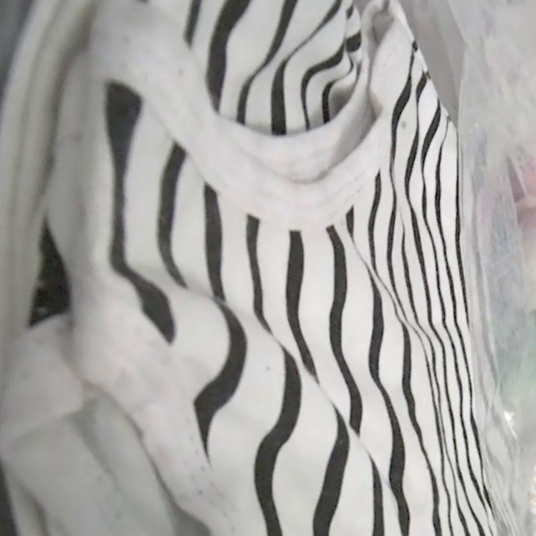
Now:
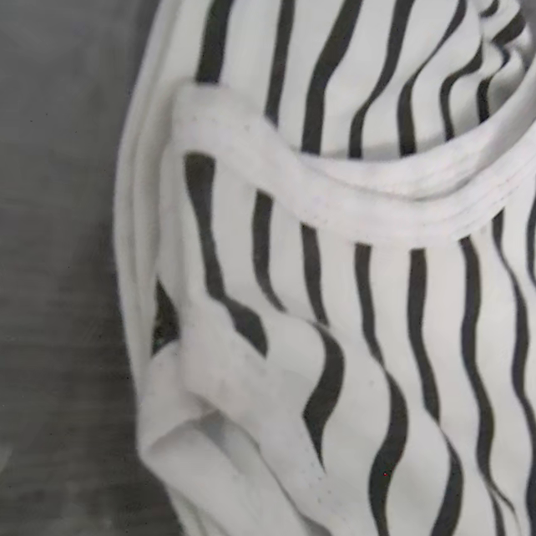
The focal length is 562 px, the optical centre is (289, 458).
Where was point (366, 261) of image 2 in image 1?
moved
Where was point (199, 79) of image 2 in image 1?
moved
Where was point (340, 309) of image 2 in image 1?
moved
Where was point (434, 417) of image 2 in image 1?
moved
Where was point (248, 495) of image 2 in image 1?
moved
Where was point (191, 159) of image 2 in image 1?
moved
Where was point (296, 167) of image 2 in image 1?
moved
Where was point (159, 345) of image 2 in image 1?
moved
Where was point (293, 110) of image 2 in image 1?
moved
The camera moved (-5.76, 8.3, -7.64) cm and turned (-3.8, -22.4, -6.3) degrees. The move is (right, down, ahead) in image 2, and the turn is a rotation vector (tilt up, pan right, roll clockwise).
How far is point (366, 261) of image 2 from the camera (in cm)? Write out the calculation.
Same point in image 1: it moved, so can't triangulate
Estimated depth ~ 13.1 cm
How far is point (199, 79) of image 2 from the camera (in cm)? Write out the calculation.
Same point in image 1: it moved, so can't triangulate
Estimated depth ~ 10.9 cm
